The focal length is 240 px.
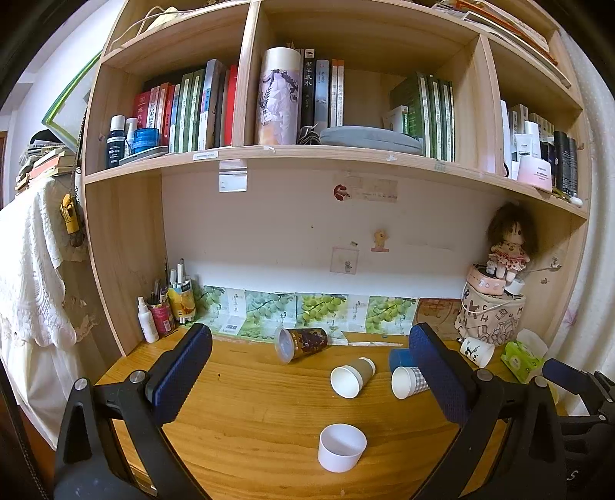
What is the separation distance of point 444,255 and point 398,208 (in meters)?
0.20

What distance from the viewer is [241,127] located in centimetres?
27.0

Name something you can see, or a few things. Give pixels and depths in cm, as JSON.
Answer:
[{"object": "bench", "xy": [246, 408], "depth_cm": 37.9}]

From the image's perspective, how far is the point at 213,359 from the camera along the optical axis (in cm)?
50.3

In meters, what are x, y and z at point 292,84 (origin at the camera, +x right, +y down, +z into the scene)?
(-0.023, -0.249, 0.274)

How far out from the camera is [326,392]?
1.416ft

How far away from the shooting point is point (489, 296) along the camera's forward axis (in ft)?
1.59

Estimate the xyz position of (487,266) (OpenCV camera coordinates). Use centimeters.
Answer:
(51.4, 2.6, 53.2)

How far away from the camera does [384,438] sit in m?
0.31

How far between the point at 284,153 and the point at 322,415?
443mm

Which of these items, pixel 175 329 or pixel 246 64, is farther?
pixel 175 329

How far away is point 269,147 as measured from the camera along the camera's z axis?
0.900 ft

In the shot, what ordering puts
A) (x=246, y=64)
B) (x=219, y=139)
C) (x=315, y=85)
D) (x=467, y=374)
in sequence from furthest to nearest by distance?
(x=219, y=139) > (x=315, y=85) > (x=246, y=64) > (x=467, y=374)

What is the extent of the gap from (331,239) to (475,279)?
427 mm

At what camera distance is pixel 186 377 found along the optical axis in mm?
78

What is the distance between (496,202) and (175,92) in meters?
0.91

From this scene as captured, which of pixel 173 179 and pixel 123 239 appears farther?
pixel 173 179

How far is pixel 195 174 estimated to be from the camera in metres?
0.58
